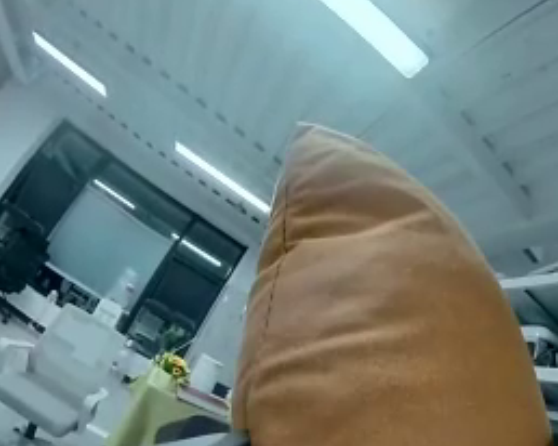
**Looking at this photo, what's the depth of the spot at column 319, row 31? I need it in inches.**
80.4

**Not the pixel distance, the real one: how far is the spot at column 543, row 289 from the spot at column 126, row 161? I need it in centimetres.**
555.4

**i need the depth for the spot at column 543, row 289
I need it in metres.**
1.070

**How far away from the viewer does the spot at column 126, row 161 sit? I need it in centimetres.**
524.1

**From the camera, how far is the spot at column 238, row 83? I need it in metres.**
2.892

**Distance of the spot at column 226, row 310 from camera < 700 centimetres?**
Yes

